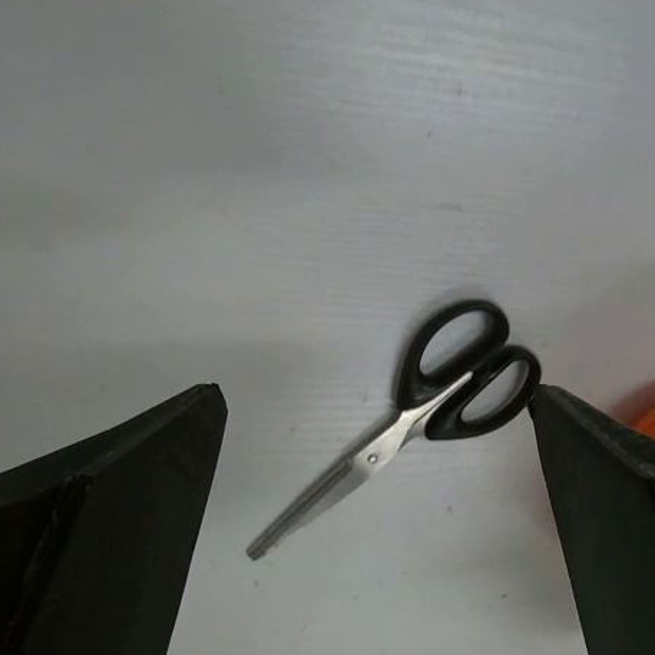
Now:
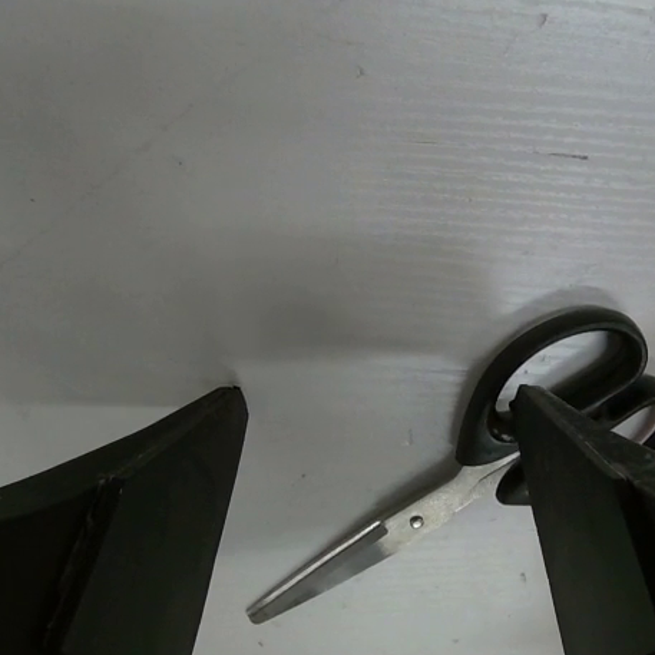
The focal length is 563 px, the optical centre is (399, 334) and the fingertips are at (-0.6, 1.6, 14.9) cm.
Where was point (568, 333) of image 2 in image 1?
[459, 313]
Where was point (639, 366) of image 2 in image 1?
[506, 334]
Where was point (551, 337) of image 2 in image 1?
[448, 317]
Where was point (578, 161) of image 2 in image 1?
[455, 210]
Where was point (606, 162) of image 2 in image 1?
[474, 210]
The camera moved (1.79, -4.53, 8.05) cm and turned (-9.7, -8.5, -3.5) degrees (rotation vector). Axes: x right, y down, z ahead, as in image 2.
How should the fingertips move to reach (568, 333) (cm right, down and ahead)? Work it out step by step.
In image 1: (459, 313)
Lens distortion: small
With the camera's turn undone = (459, 313) rotated by (9.7, 8.5, 3.5) degrees = (552, 221)
Disparity in y = 221 - 333 = -112 px
Pixels from centre = 221 - 334 = -113 px
Depth = (focal length × move down - pixels from centre × move ahead) / disparity = (563 × (-4.53) - (-113) × 8.05) / (-112) = (-2550.39 - (-909.65)) / (-112) = -1640.74 / (-112) = 14.6 cm
Right of the camera = (x - centre x) × depth / focal length = (568 - 399) × 14.6 / 563 = 4.4 cm
Down from the camera = (y - centre y) × depth / focal length = (333 - 334) × 14.6 / 563 = 0.0 cm
Offset = (right, down, depth) - fingertips = (4.4, 0.0, 14.6) - (-0.6, 1.6, 14.9) = (5.0, -1.6, -0.3) cm
Between the fingers? maybe
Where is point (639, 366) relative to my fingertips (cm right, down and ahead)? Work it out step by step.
In image 1: (506, 334)
Lens distortion: small
With the camera's turn undone = (506, 334) rotated by (9.7, 8.5, 3.5) degrees = (601, 245)
Disparity in y = 245 - 366 = -121 px
Pixels from centre = 245 - 334 = -89 px
Depth = (focal length × move down - pixels from centre × move ahead) / disparity = (563 × (-4.53) - (-89) × 8.05) / (-121) = (-2550.39 - (-716.45)) / (-121) = -1833.94 / (-121) = 15.2 cm
Right of the camera = (x - centre x) × depth / focal length = (639 - 399) × 15.2 / 563 = 6.5 cm
Down from the camera = (y - centre y) × depth / focal length = (366 - 334) × 15.2 / 563 = 0.9 cm
Offset = (right, down, depth) - fingertips = (6.5, 0.9, 15.2) - (-0.6, 1.6, 14.9) = (7.1, -0.7, 0.3) cm
Between the fingers? no
